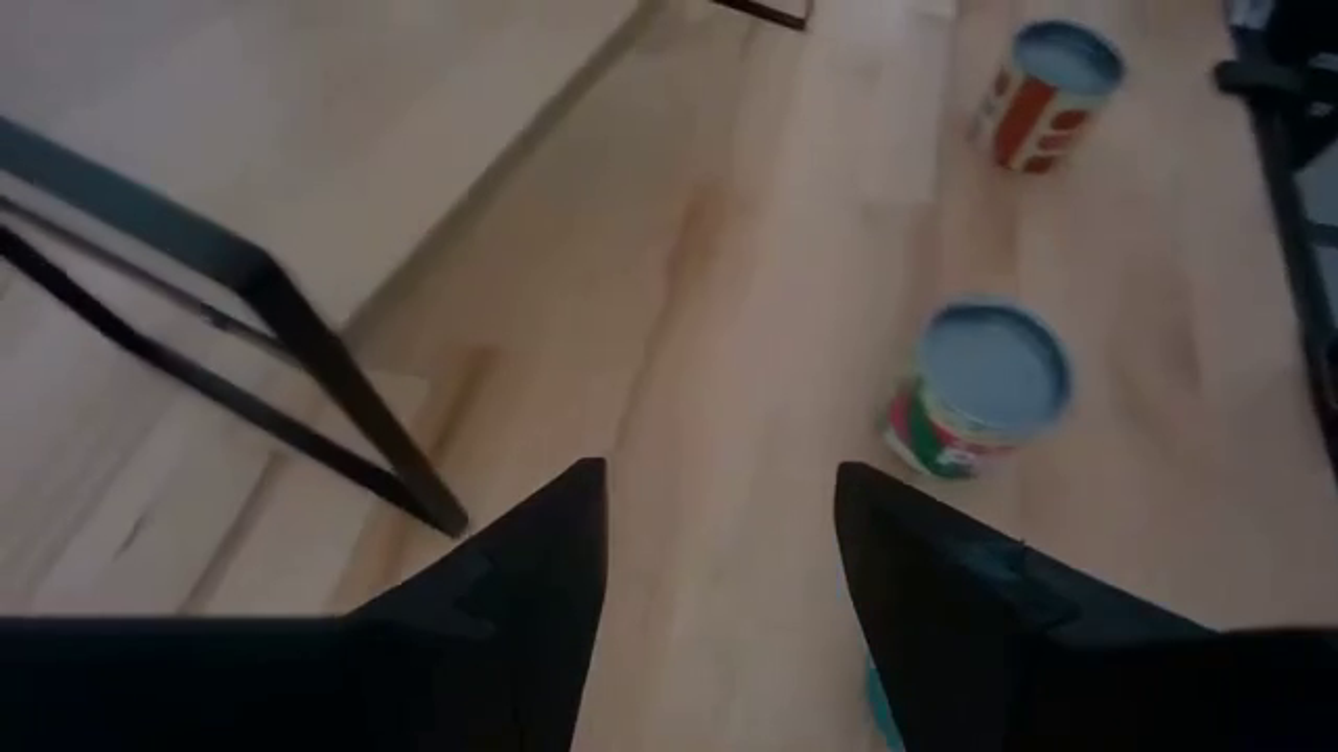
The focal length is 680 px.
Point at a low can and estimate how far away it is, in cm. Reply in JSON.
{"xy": [987, 389], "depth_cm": 27.6}
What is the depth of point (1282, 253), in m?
0.383
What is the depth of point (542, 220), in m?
0.375
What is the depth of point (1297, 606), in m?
0.288
